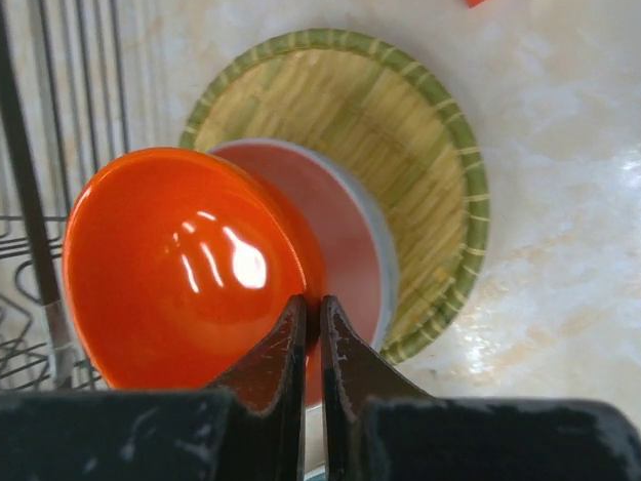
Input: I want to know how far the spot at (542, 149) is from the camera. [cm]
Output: approximately 20.0cm
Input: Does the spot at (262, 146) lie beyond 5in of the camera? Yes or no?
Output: yes
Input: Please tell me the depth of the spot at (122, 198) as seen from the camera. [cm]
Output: approximately 16.9cm
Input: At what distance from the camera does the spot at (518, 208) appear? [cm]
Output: approximately 20.9cm
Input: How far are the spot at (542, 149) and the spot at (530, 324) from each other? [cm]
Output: approximately 8.4cm
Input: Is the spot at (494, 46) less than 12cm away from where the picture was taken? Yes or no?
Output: no
